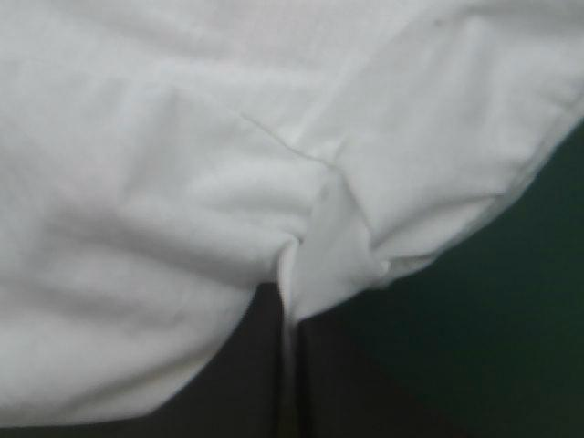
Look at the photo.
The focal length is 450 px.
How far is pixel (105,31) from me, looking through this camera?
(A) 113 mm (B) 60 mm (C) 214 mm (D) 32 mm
A

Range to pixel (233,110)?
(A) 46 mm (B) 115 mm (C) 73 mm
B

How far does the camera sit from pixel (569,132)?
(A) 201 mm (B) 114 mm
B

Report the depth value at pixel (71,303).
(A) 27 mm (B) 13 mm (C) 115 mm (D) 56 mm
C

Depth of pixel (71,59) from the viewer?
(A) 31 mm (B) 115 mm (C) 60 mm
B

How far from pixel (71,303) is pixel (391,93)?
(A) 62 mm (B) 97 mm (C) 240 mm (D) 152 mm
B

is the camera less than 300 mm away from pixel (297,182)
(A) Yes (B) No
A

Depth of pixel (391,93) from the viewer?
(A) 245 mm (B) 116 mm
B

